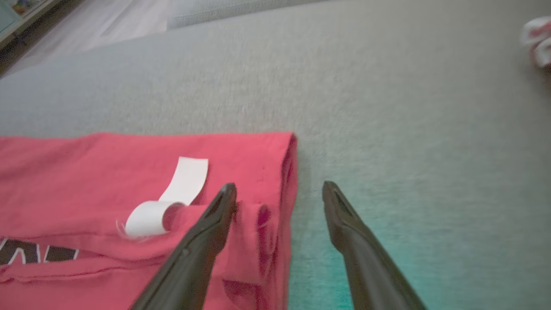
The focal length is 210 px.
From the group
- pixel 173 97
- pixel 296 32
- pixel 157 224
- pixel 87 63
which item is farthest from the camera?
pixel 87 63

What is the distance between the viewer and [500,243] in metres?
0.104

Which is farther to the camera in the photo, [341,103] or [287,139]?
[341,103]

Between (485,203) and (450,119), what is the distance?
0.199 feet

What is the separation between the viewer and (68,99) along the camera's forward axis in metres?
0.233

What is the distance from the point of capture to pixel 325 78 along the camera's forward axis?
6.99 inches

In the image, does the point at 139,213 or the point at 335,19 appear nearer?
the point at 139,213

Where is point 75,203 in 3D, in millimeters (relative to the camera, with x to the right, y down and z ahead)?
(-143, 22, 146)

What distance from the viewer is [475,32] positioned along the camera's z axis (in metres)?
0.189

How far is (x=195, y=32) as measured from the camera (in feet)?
0.908

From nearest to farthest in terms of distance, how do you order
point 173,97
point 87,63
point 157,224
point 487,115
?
point 157,224
point 487,115
point 173,97
point 87,63

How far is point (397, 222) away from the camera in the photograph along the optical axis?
11.6cm

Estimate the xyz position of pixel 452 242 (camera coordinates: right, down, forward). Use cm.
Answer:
(9.2, 3.6, 10.7)

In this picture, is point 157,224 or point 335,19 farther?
point 335,19

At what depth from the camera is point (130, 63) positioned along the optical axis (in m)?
0.250

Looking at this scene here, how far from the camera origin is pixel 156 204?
11.8 cm

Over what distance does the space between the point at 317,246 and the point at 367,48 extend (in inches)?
7.21

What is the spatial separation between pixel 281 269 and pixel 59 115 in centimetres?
28.3

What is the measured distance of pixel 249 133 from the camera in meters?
0.158

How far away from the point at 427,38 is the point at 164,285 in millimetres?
270

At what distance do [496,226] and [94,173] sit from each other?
259 millimetres

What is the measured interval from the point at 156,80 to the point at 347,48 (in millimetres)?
192

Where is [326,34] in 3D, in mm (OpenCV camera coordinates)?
(52, -141, 215)
